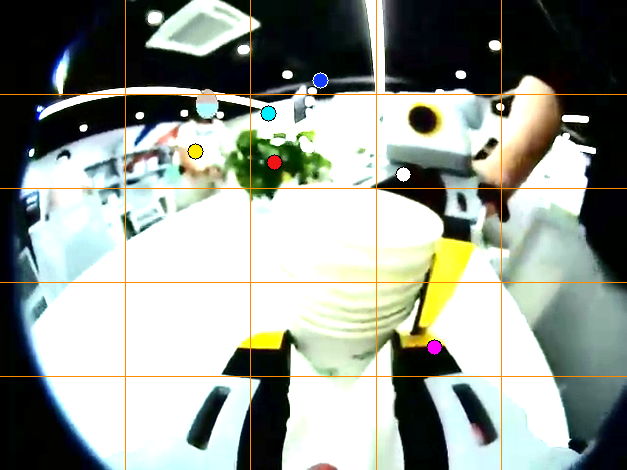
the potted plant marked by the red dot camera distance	23 in
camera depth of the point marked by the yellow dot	44 in
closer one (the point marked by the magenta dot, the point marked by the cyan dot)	the point marked by the magenta dot
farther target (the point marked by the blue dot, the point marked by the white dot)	the point marked by the blue dot
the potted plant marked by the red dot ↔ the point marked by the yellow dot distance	41 in
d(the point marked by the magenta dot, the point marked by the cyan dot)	237 in
